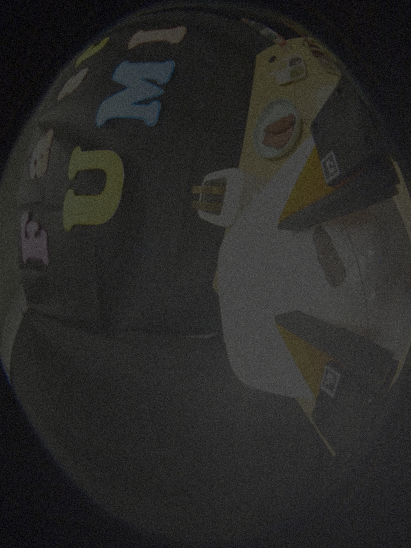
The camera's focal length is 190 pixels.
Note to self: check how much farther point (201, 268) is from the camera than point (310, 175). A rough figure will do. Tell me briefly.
by 61 cm
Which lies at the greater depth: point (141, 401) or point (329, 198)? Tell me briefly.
Point (141, 401), I'd say.
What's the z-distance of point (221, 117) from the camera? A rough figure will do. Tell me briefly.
The camera is 46 cm from point (221, 117).
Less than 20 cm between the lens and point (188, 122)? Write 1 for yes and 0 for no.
0
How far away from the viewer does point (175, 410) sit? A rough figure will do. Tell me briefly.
It's 46 cm away.
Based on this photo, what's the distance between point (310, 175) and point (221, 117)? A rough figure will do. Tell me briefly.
Just about 61 cm.
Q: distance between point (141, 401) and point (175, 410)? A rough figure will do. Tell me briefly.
The distance is about 13 cm.
